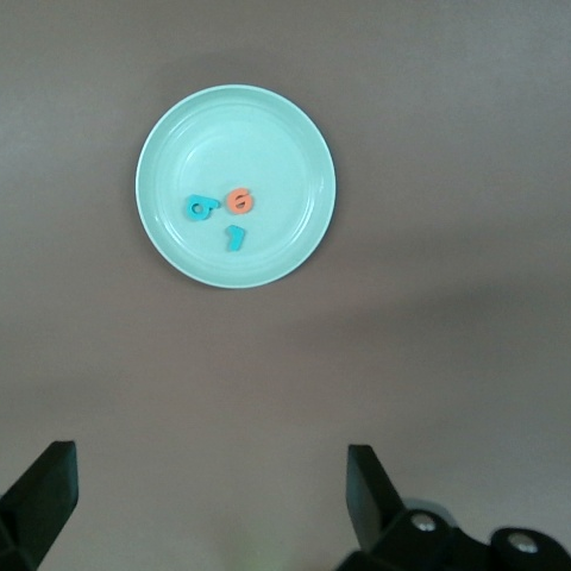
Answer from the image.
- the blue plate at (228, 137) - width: 7.8 inches
